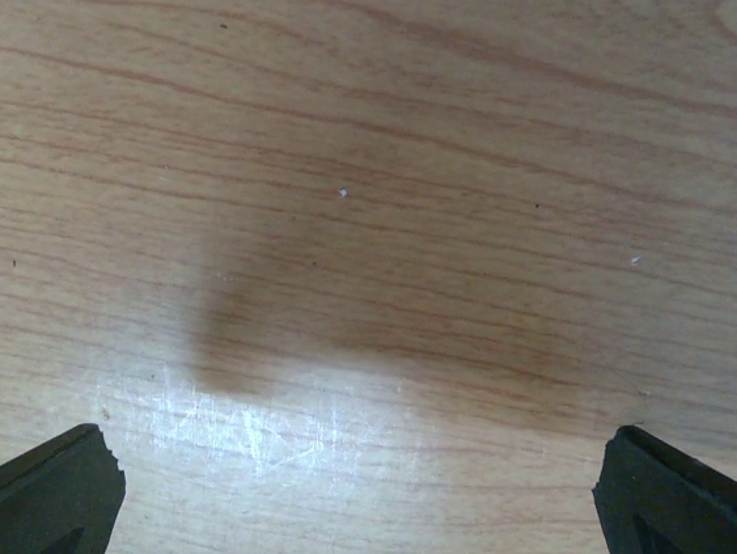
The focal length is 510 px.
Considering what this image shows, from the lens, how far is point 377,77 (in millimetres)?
98

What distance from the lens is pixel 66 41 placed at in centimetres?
10.1

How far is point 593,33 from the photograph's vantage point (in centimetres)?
9.4

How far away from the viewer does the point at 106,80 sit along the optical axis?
0.334ft

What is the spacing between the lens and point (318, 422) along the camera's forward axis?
11.5 centimetres

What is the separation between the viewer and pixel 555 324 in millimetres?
106

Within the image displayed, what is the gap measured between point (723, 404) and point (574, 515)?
0.128 feet

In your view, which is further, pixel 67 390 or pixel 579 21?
pixel 67 390

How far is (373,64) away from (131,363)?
0.084m

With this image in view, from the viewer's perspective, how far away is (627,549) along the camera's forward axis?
0.278 feet

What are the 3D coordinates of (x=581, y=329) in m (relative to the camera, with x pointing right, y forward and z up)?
(0.043, 0.106, -0.011)

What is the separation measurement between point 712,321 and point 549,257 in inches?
1.38

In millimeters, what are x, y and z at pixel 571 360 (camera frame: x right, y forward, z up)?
(42, 108, -17)

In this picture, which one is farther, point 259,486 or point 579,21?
point 259,486

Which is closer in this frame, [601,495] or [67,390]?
[601,495]

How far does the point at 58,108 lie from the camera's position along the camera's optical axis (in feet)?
0.340

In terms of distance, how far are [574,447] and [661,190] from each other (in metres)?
0.056

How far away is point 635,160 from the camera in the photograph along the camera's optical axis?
3.86 inches

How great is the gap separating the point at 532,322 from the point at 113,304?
0.298 ft

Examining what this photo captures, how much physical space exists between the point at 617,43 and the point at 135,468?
13.7 centimetres

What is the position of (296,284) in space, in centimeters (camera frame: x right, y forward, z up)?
(-1.5, 10.8, -0.2)
